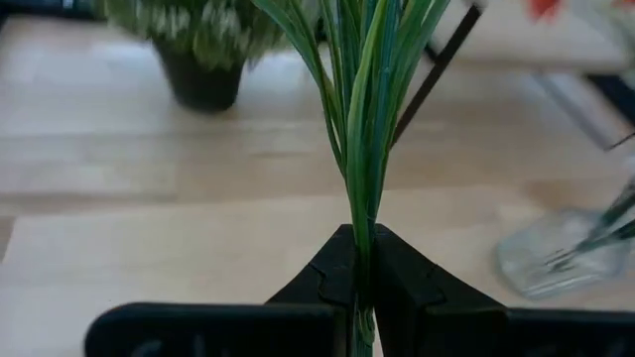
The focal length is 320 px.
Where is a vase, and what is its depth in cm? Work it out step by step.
Location: (203, 87)
Edges: (166, 73), (237, 91)
Size in the image = √((237 - 166)² + (91 - 73)²) = 73 px
Real size ≈ 6.5 cm
Depth = focal length · real size / size in the image = 320 · 6.5 / 73 = 28.5 cm
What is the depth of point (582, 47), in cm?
28.1
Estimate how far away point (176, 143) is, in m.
0.30
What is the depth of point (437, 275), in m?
0.07
